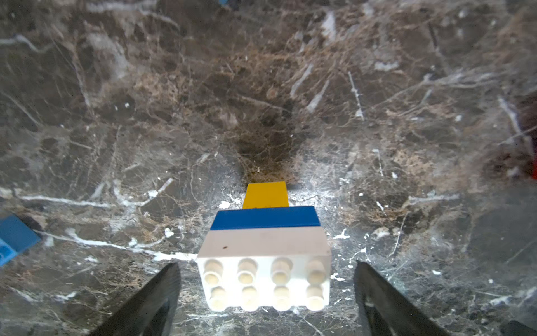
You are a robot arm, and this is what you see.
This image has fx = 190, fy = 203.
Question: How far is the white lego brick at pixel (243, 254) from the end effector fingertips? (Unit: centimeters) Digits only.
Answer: 1.8

